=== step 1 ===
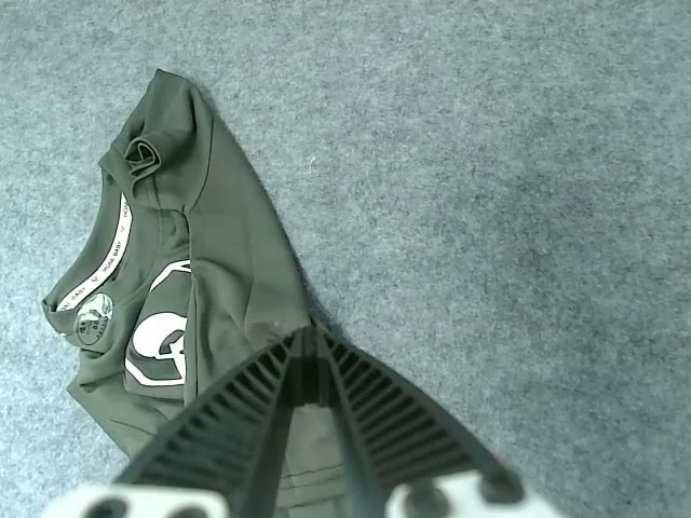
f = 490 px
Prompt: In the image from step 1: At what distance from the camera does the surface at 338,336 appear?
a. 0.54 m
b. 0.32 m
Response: b

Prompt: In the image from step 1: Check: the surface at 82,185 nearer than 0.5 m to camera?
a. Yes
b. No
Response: a

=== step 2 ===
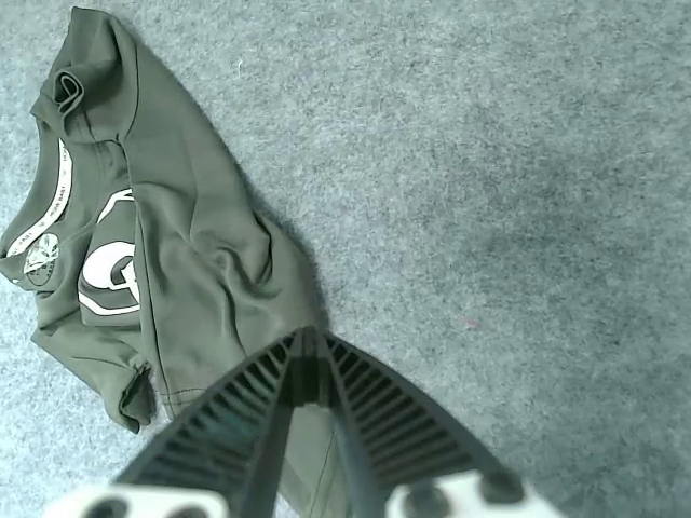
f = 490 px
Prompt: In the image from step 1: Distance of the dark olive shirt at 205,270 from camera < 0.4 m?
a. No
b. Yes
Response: b

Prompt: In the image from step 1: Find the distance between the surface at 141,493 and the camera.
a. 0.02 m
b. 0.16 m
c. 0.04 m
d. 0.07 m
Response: d

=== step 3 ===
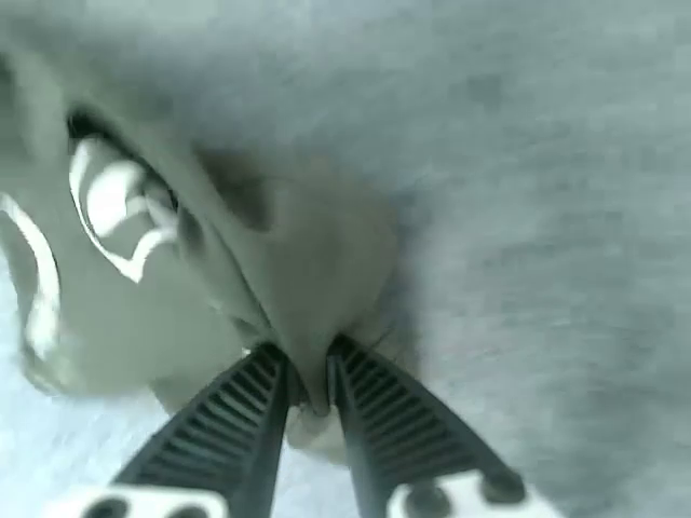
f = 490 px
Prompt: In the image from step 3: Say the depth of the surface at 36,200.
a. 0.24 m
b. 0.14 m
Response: a

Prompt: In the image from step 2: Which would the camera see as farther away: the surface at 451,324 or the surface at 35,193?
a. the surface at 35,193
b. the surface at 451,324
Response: a

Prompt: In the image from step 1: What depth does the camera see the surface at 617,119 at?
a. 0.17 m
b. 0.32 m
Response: b

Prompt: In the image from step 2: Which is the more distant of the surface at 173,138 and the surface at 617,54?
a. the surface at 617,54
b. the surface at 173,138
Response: b

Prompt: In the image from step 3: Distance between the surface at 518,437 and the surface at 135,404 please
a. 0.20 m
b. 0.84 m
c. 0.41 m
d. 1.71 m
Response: a

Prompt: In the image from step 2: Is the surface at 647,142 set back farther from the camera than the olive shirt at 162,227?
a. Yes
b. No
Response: b

